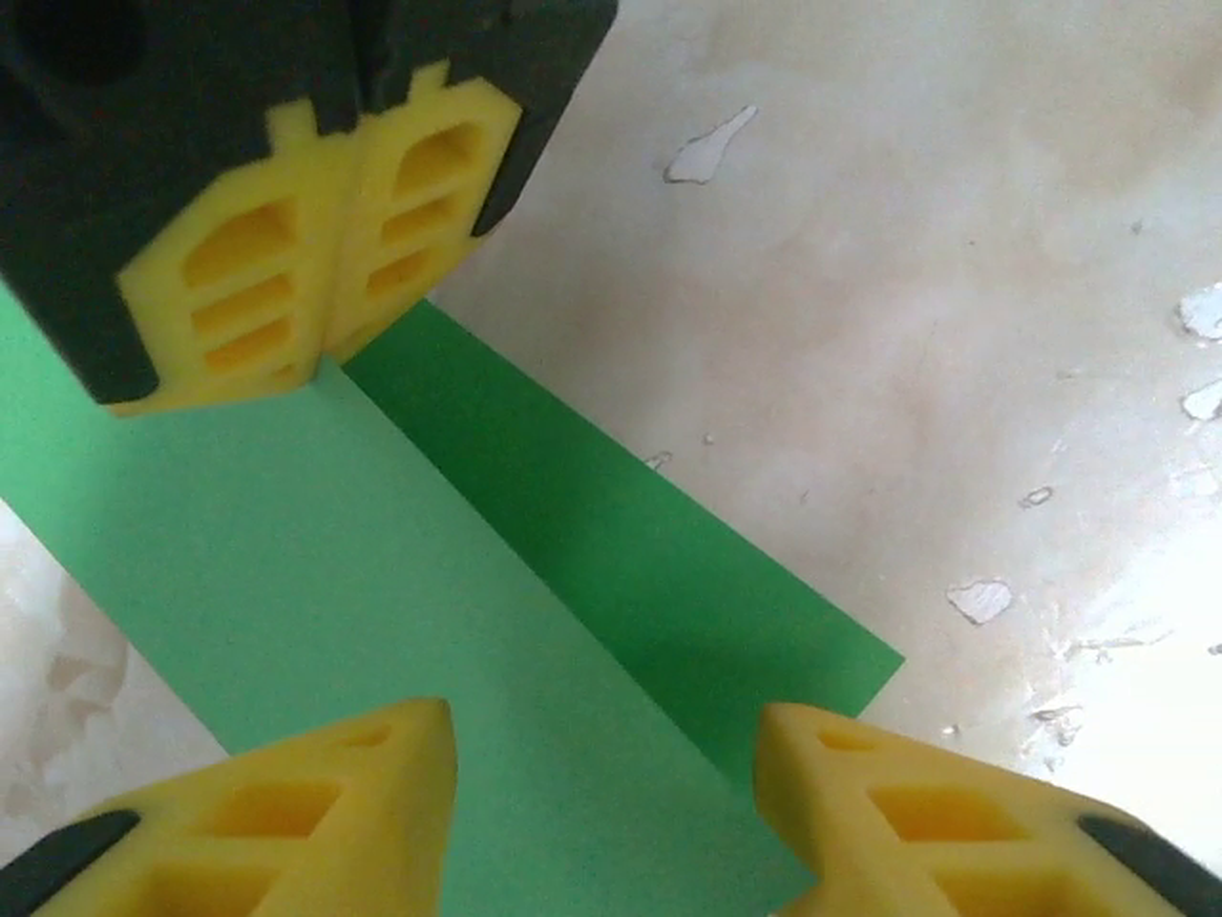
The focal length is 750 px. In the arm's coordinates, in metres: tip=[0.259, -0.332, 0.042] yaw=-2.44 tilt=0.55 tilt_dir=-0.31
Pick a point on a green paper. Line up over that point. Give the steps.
Green paper: at (718, 631)
Where the gripper would land: (604, 739)
Error right in the image ≈ 0.010 m
Error up in the image ≈ 0.009 m
Image right, in the arm's axes = (cos(yaw), sin(yaw)) = (cos(-2.44), sin(-2.44)) = (-0.764, -0.645)
Image up, in the arm's axes = (-sin(yaw), cos(yaw)) = (0.645, -0.764)
Move = error right · image right + error up · image up = 0.010 · (-0.764, -0.645) + 0.009 · (0.645, -0.764) = (-0.002, -0.013) m
Target = tip + move = (0.259, -0.332) + (-0.002, -0.013) = (0.257, -0.345) m
Distance to move = √((-0.002)² + (-0.013)²) = 0.013 m
Already lined up (within 0.02 m)? 0.013 < 0.02, so yes
